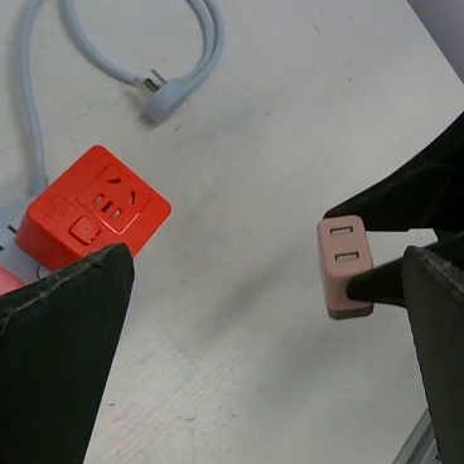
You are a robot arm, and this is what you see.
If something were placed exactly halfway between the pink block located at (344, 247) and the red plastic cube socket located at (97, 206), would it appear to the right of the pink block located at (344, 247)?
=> no
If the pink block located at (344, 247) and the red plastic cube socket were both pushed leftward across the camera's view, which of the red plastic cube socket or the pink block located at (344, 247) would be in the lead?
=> the red plastic cube socket
